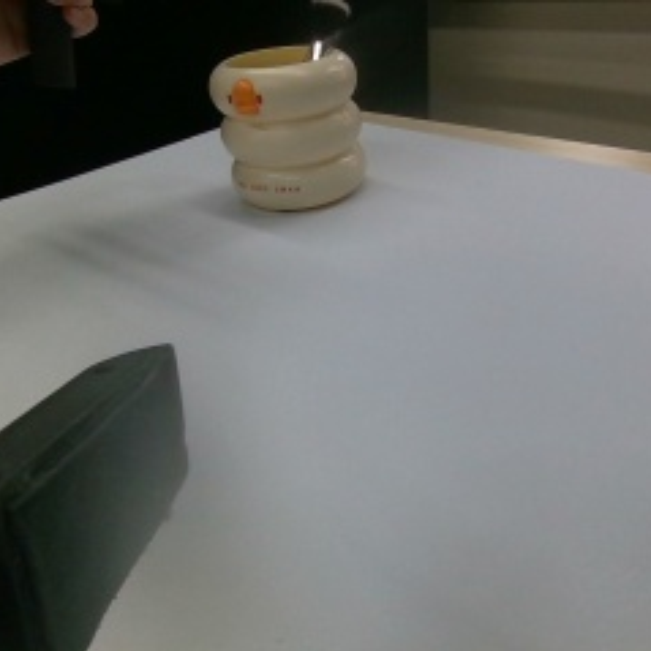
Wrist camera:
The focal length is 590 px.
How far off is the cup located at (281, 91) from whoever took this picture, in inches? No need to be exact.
Estimated at 15in.
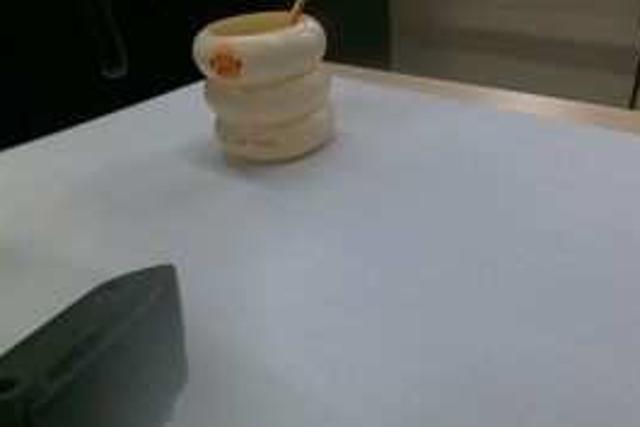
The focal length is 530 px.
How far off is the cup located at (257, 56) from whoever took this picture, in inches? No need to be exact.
Estimated at 15in.
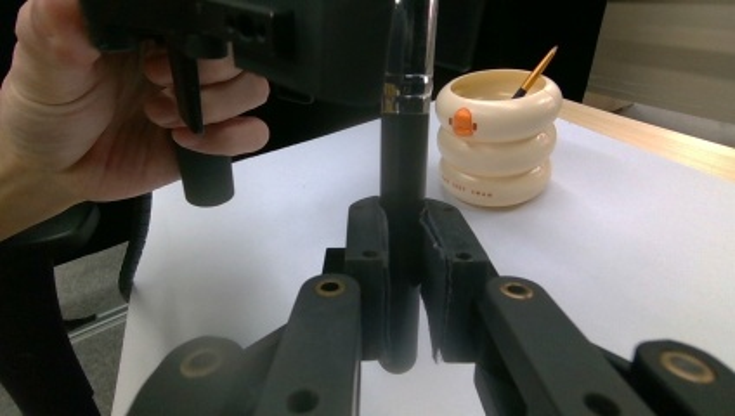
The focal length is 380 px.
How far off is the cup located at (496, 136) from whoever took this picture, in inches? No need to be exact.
Estimated at 12in.
